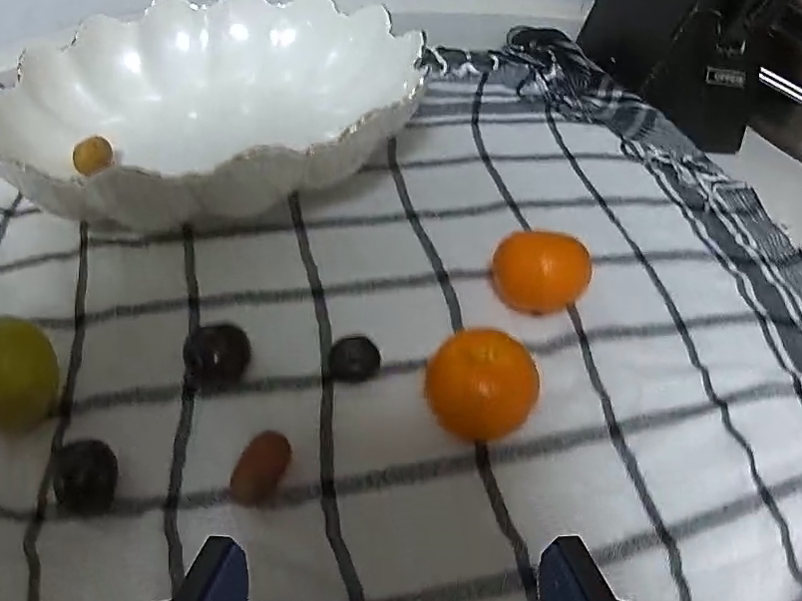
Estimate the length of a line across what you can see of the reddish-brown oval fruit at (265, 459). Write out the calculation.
Actual size ≈ 3.0 cm
Edge pixels: (243, 505), (279, 433)
Apparent size = √((279 - 243)² + (505 - 433)²) = 80 px
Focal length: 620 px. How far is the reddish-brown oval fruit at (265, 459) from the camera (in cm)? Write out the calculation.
Depth = focal length · actual size / apparent size = 620 · 3.0 / 80 = 23.2 cm
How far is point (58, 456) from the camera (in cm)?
20.5
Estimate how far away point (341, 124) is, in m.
0.363
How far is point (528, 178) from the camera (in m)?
0.368
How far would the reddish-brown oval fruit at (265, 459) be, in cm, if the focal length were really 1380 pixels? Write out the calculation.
Depth = focal length · actual size / apparent size = 1380 · 3.0 / 80 = 51.8 cm
